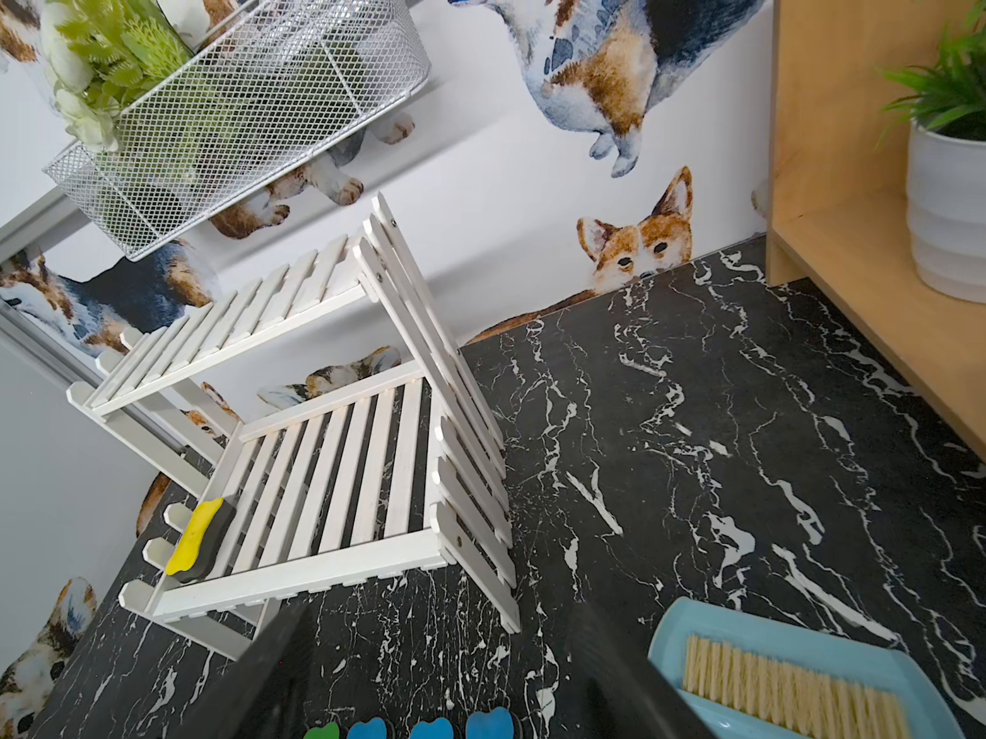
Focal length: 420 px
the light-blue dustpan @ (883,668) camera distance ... 25.4 centimeters
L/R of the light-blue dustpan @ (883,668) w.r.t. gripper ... right
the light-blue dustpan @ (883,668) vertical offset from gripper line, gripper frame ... 16.8 centimeters down
